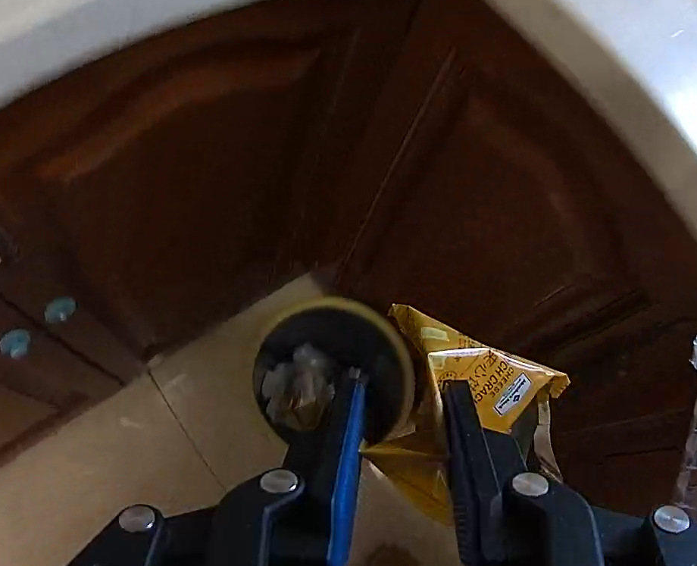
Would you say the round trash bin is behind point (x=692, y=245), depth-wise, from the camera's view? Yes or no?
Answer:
Yes
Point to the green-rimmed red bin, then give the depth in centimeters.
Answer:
Green-rimmed red bin not found
